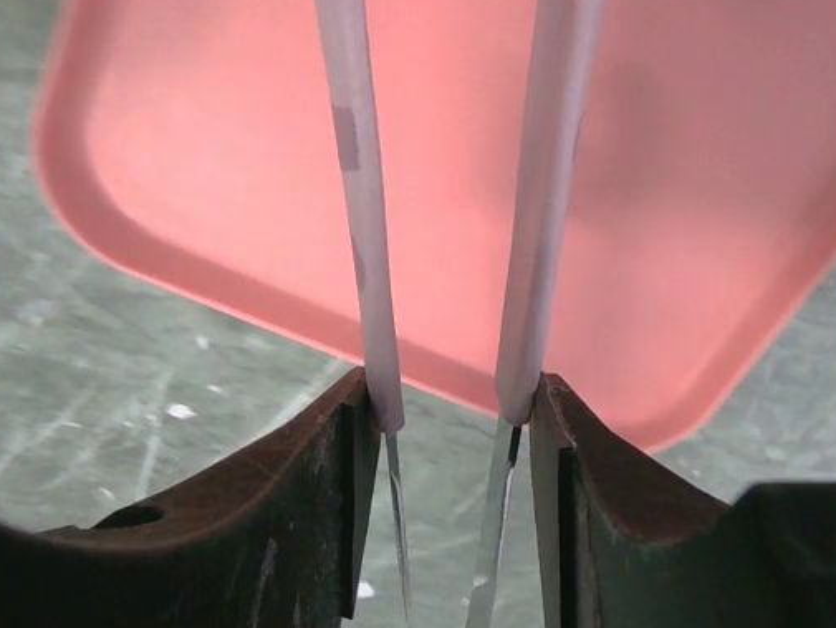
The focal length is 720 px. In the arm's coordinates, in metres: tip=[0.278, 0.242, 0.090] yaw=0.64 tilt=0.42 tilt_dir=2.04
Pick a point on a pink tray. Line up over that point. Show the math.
Pink tray: pixel (790, 67)
Spot straight below the gripper: (449, 241)
Error right in the image: about 0.098 m
Error up in the image: about 0.050 m
Image right, in the arm's axes = (cos(yaw), sin(yaw)) = (cos(0.64), sin(0.64)) = (0.802, 0.597)
Image up, in the arm's axes = (-sin(yaw), cos(yaw)) = (-0.597, 0.802)
Move = error right * image right + error up * image up = 0.098 * (0.802, 0.597) + 0.050 * (-0.597, 0.802) = (0.049, 0.099) m
New position = tip + move = (0.278, 0.242) + (0.049, 0.099) = (0.327, 0.341) m
Length of the move = sqrt(0.049^2 + 0.099^2) = 0.110 m
Lined up to begin with (within 0.02 m)? 0.110 >= 0.02, so no
